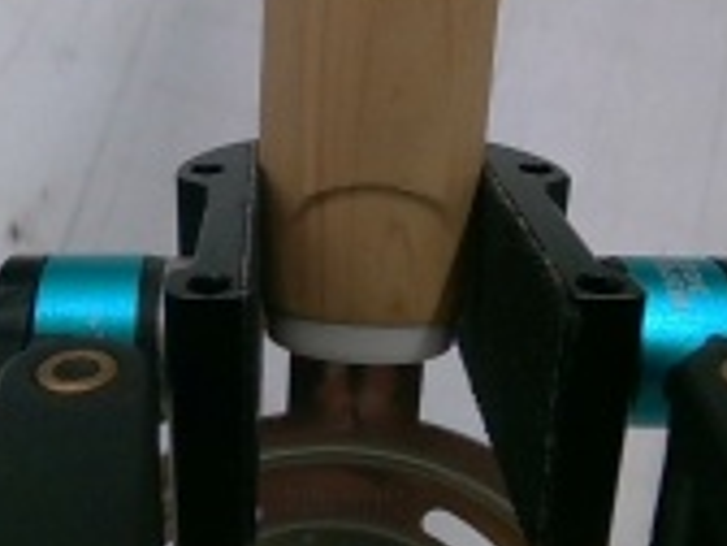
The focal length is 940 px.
I'm trying to tell which is farther from the camera, the point at (x=110, y=62) or the point at (x=469, y=279).
Answer: the point at (x=110, y=62)
For the point at (x=110, y=405) and the point at (x=292, y=309), whose distance to the camera is larger?
Answer: the point at (x=292, y=309)
Depth to the point at (x=417, y=2), please.
Answer: 8.1 cm
For this image, is the point at (x=309, y=522) less than 20 cm away from the camera? (Y/N)
Answer: Y
